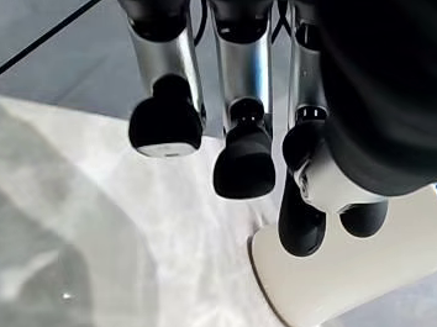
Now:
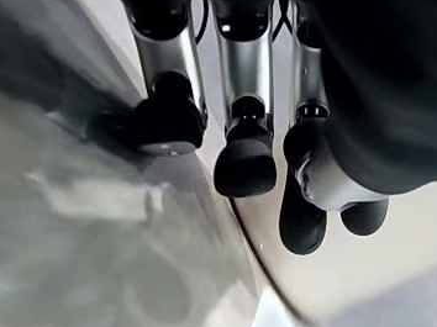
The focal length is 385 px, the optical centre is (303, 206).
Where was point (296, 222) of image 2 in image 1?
on the gripper
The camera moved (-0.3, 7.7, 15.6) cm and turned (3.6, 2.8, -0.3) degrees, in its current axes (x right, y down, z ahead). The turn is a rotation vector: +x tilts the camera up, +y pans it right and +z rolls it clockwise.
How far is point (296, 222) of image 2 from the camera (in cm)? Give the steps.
In image 1: it moves with the camera, so can't triangulate
Depth by eye ≈ 14.2 cm
